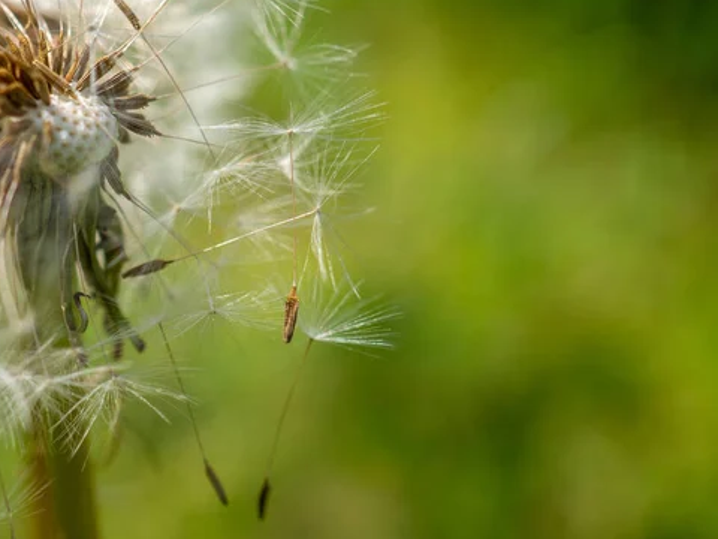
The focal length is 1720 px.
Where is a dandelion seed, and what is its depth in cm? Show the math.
Location: (338, 331)
Edge pixels: (258, 514), (362, 298)
Size in the image = sqrt((362 - 258)^2 + (514 - 298)^2) = 240 px
True size ≈ 1.7 cm
Distance = focal length * true size / size in the image = 1720 * 1.7 / 240 = 12.2 cm
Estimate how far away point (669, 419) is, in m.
0.144
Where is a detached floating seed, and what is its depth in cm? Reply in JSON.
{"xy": [290, 315], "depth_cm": 11.2}
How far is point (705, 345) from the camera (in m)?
0.148
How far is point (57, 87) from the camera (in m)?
0.111
